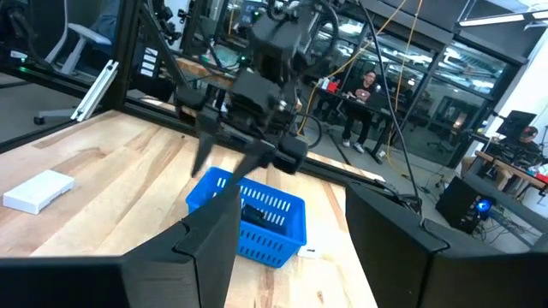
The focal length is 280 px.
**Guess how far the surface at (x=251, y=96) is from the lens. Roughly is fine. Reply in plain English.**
In camera coordinates, the surface at (x=251, y=96) has a depth of 31 cm.

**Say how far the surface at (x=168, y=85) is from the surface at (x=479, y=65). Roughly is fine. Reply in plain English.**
In the real scene, the surface at (x=168, y=85) and the surface at (x=479, y=65) are separated by 489 cm, point to point.

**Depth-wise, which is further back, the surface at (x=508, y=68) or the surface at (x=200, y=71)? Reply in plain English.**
Between the surface at (x=508, y=68) and the surface at (x=200, y=71), the greater distance from the camera belongs to the surface at (x=508, y=68).

